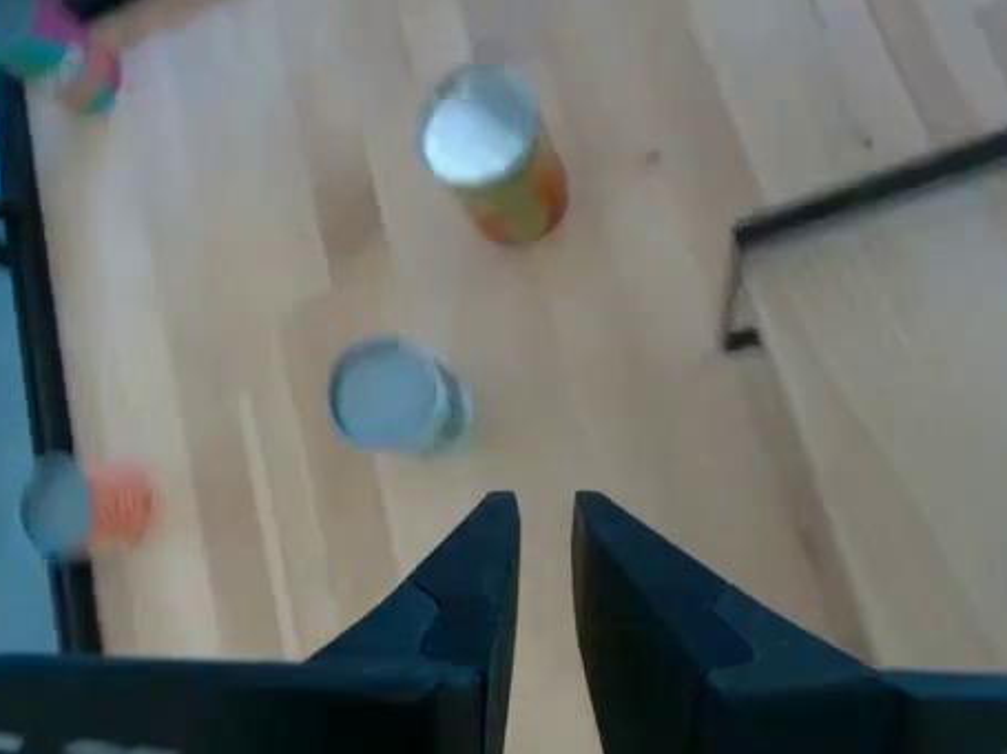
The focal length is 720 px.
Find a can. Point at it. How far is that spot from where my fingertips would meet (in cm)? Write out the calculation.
Where the fingertips would meet: pixel (541, 522), depth ≈ 11.0 cm
Can: pixel (485, 144), depth ≈ 38.1 cm
Ahead = object depth - fingertip depth = 38.1 - 11.0 = 27.1 cm
Right of the fingertips ≈ -0.5 cm
Down from the fingertips ≈ -15.4 cm
Straight-line distance = √(ahead² + right² + down²) = √(27.1² + (-0.5)² + (-15.4)²) = 31.2 cm
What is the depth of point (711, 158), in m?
0.45
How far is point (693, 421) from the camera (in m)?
0.42
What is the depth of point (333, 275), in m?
0.51
